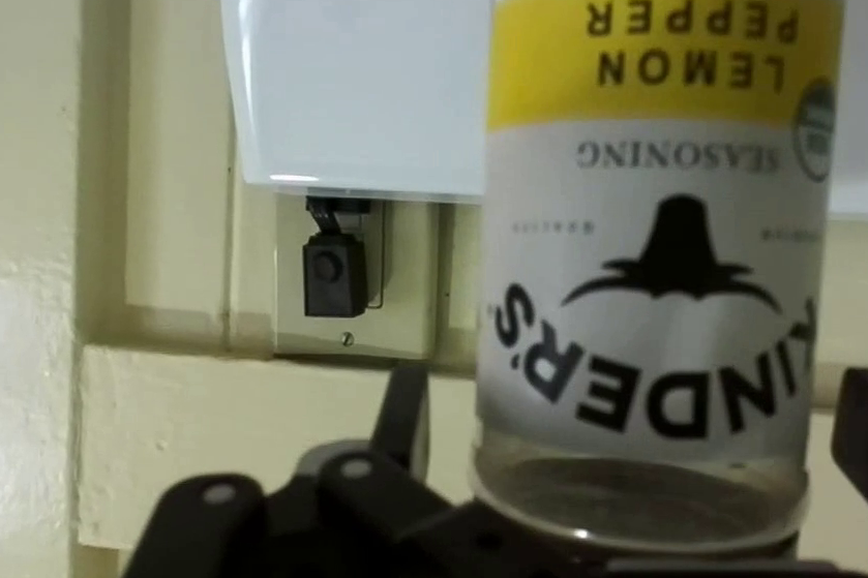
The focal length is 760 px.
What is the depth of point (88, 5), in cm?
34.5
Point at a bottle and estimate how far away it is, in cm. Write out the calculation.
Position in the image: (659, 276)
Opposite edges: (483, 233), (822, 249)
Span in pixels = √((822 - 483)² + (249 - 233)²) = 339 px
Physical span ≈ 5.9 cm
Distance from the camera = focal length · physical span / span in pixels = 760 · 5.9 / 339 = 13.2 cm
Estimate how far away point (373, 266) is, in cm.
33.3
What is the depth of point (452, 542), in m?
0.090
